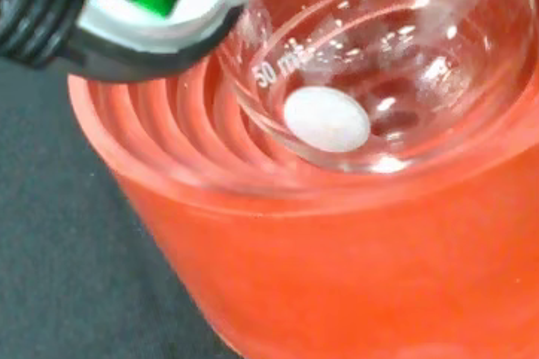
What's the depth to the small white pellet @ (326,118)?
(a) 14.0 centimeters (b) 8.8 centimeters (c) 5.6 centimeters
a

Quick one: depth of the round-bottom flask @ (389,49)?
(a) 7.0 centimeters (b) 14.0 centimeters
b

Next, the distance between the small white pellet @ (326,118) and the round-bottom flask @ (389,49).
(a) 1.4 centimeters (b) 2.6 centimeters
a

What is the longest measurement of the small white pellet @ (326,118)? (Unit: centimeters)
1.4 centimeters

